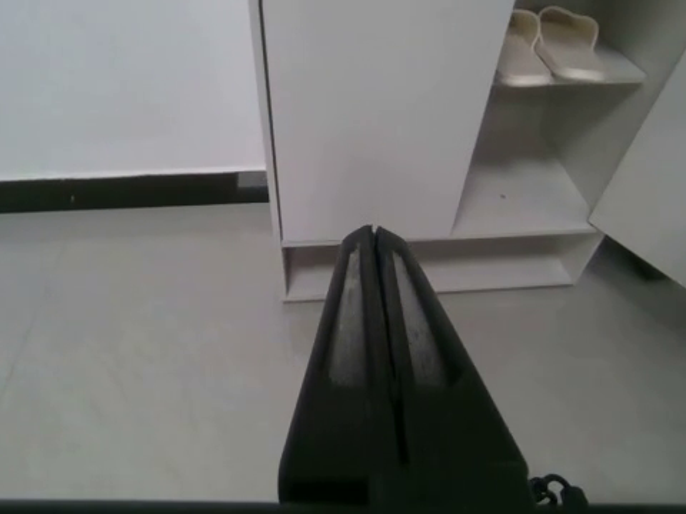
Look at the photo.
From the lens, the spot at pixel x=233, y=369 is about 0.685 meters away.
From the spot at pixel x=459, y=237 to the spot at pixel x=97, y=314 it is 0.572 meters.
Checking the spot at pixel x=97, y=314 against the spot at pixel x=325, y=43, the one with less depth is the spot at pixel x=325, y=43.
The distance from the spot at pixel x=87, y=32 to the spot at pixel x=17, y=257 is 0.403 meters.
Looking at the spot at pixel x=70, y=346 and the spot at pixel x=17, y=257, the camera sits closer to the spot at pixel x=70, y=346.
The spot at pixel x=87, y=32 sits 0.668 meters from the camera.
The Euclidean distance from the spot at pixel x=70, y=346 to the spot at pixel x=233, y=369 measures 0.252 meters.
